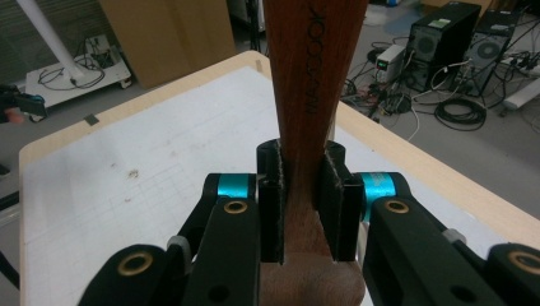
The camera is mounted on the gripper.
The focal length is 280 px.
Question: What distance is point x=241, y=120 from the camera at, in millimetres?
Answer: 540mm.

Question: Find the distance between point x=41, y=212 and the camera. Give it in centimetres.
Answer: 43.4cm, roughly.

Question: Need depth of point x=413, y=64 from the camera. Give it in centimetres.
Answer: Depth: 153.1cm.

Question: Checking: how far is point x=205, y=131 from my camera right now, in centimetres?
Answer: It's roughly 52.7cm from the lens.

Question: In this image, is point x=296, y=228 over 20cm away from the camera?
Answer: no

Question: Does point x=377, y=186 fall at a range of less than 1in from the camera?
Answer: no

